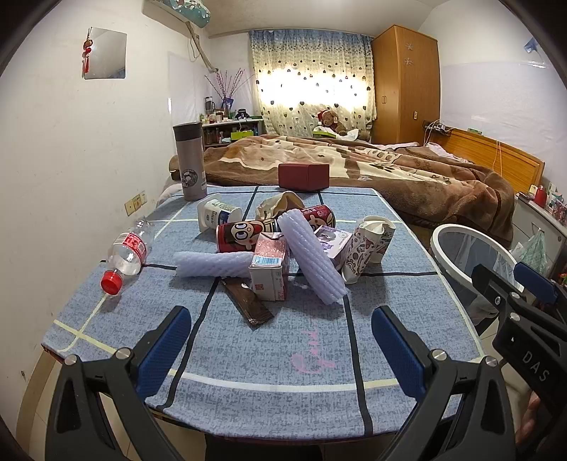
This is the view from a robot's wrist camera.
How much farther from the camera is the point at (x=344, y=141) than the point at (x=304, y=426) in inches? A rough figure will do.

Approximately 62 in.

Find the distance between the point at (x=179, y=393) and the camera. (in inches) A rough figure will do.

Roughly 6 in.

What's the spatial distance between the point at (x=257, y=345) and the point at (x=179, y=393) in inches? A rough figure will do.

Approximately 3 in.

